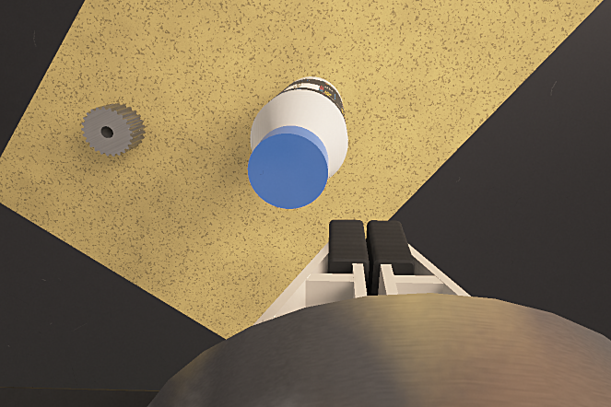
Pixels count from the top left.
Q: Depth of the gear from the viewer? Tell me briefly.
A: It's about 24.7 centimetres away.
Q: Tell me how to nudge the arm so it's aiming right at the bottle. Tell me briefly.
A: Shift it 2.3 centimetres to the left and 2.1 centimetres up.
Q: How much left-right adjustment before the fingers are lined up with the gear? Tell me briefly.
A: Probably 16.4 centimetres to the left.
